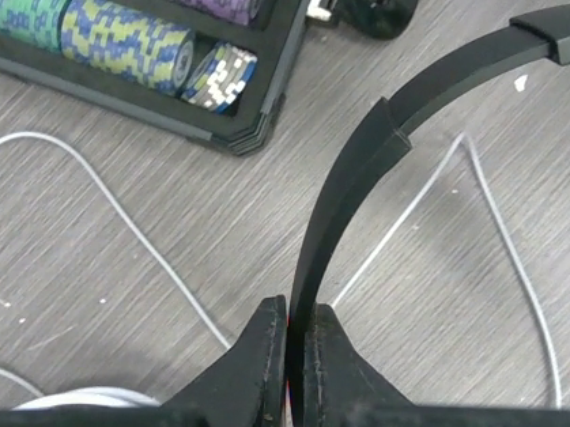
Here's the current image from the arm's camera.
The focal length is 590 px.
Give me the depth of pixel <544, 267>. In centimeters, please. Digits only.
37.3
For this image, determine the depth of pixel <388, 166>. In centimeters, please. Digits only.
10.7
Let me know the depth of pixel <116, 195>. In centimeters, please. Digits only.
39.0
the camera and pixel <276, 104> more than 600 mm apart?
no
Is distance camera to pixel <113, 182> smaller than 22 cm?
no
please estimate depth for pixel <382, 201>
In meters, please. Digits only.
0.381
